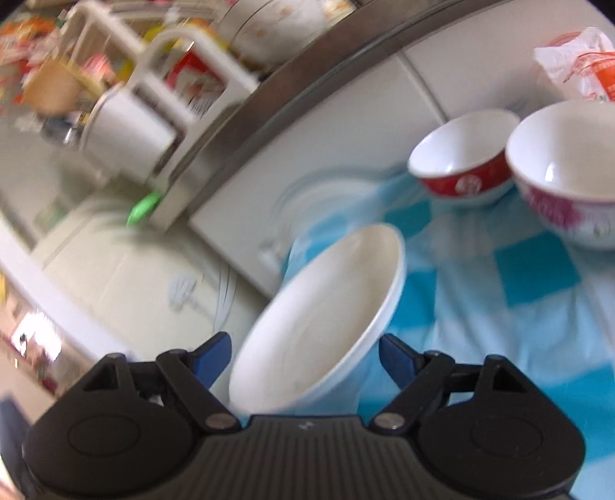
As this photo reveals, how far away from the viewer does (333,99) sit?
0.867 ft

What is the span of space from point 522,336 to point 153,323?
0.48 metres

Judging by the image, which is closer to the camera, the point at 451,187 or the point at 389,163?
the point at 451,187

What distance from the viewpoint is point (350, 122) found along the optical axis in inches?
10.95

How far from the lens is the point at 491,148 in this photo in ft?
0.67

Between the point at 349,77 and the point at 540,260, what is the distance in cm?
23.8

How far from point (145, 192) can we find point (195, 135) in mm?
220

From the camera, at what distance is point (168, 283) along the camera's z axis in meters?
0.47

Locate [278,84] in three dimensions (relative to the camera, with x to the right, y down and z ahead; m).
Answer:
(-0.028, -0.185, 0.244)

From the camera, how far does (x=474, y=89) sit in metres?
0.21

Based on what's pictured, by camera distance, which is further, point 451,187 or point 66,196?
point 66,196

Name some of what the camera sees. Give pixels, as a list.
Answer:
- white plate (323,319)

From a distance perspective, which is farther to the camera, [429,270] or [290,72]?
[290,72]

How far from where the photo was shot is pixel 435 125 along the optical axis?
0.26m

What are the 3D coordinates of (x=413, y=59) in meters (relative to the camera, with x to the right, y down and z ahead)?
(0.105, -0.206, 0.212)

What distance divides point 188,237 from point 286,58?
36.5 cm

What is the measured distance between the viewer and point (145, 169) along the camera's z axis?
33.6 centimetres

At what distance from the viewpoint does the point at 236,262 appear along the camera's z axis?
0.47 m
